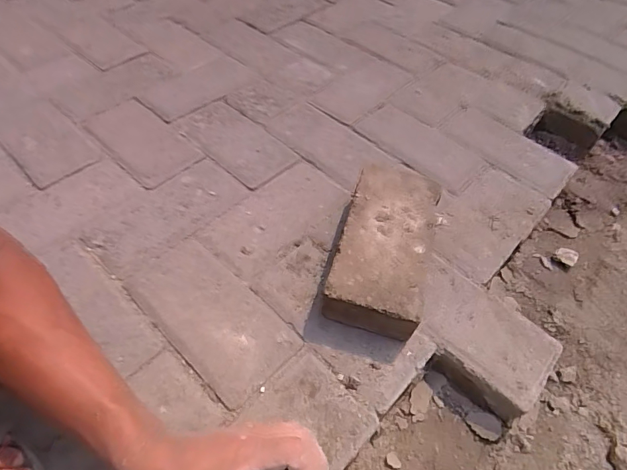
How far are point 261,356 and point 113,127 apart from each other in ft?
1.492

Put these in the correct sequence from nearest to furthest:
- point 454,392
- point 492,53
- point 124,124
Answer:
point 454,392, point 124,124, point 492,53

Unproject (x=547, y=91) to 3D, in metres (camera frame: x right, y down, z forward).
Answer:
(0.417, -0.255, 0.727)

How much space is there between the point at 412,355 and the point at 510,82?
0.564m

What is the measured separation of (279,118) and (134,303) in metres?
0.375

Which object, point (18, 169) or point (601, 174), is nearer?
point (18, 169)

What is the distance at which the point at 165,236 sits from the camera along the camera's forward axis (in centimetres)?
52.8

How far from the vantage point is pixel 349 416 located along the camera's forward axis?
409mm

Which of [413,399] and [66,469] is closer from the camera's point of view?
[66,469]

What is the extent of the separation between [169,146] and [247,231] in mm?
207

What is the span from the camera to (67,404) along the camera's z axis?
305mm

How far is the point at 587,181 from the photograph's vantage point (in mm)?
688

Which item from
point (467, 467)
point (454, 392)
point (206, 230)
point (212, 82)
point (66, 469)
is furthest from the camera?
point (212, 82)

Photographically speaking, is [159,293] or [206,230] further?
[206,230]

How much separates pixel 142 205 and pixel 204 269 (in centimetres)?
14.1

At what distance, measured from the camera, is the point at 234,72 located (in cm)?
75.5

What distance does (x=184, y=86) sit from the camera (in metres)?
0.723

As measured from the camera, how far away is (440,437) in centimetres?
45.3

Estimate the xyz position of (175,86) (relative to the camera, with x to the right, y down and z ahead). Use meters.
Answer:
(-0.243, -0.261, 0.721)

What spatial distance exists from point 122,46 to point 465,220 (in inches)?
27.80

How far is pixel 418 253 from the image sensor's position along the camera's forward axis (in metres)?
0.460

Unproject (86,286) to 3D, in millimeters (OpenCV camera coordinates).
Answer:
(-266, 60, 482)

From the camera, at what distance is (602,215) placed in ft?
2.132
